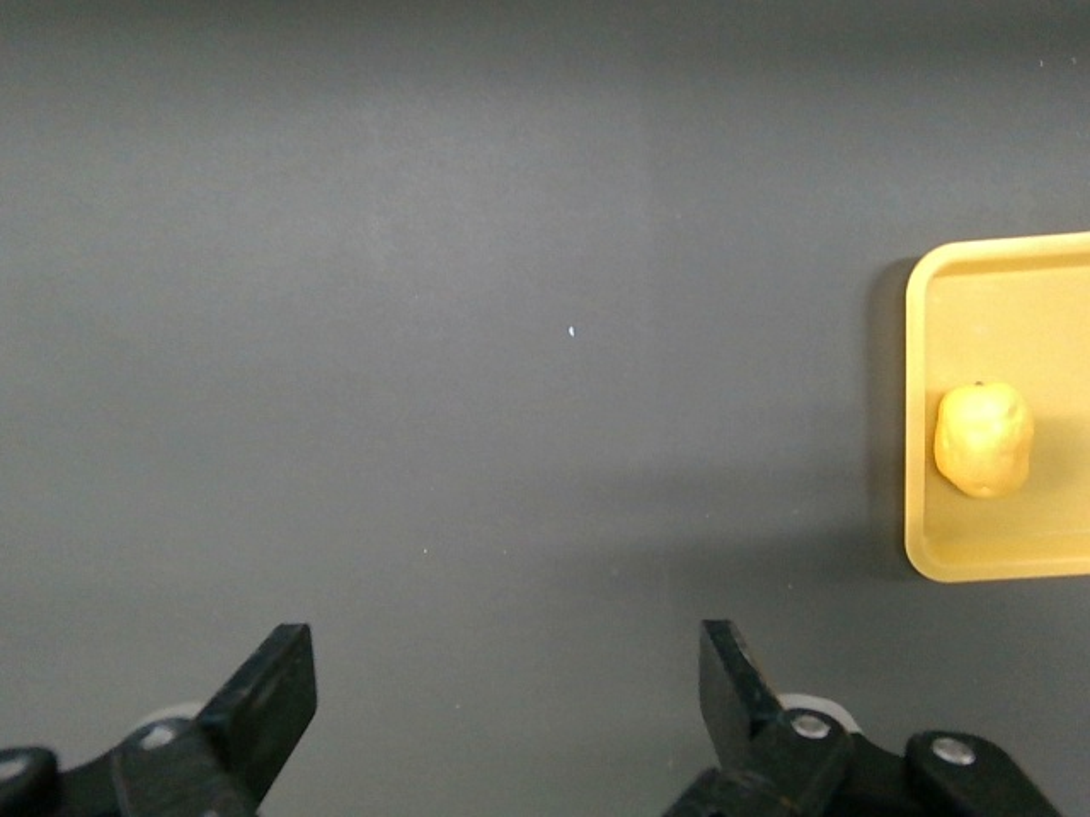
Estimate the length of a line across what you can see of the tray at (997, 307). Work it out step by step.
Actual size: about 25.9 cm
Opposite edges: (997, 240), (997, 577)
Size in pixels = 577 - 240 = 337 px
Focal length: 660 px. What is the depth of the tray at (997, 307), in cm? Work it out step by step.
Distance from the camera = focal length * actual size / size in pixels = 660 * 25.9 / 337 = 50.7 cm
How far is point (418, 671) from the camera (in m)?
0.562
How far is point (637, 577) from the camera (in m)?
0.547
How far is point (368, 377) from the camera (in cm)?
53.0
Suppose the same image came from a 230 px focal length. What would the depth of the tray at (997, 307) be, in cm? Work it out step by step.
Distance from the camera = focal length * actual size / size in pixels = 230 * 25.9 / 337 = 17.7 cm
